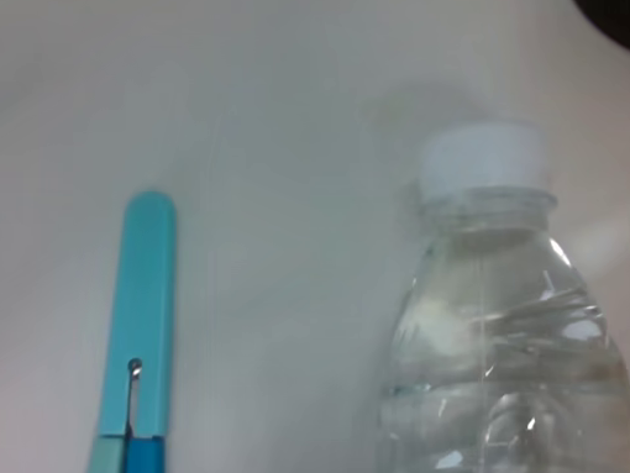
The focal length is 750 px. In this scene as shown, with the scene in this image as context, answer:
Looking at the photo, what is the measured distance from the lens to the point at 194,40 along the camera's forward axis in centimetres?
22.9

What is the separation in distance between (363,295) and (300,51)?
0.077 metres

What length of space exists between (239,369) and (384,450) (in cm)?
4.5

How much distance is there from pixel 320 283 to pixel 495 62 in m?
0.084

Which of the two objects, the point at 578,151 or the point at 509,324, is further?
the point at 578,151

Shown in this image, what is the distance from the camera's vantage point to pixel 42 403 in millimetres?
208

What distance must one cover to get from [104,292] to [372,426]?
8.4 cm

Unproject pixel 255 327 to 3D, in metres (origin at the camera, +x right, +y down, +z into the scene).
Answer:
(-0.017, 0.026, 0.210)

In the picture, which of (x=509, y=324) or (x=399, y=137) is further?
(x=399, y=137)

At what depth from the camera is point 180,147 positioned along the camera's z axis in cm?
22.2

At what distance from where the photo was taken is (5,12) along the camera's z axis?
234 millimetres

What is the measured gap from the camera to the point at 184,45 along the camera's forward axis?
0.751ft

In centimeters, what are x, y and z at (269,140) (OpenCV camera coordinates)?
(-1.3, -2.9, 22.1)

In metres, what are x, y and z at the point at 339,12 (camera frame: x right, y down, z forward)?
(0.007, -0.068, 0.229)

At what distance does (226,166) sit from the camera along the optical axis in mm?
220

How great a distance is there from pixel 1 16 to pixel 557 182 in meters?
0.176

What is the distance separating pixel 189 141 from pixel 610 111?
0.124 m

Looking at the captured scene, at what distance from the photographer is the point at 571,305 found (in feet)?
0.641

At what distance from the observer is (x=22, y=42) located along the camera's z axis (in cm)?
23.2

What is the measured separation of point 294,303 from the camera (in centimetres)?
21.1
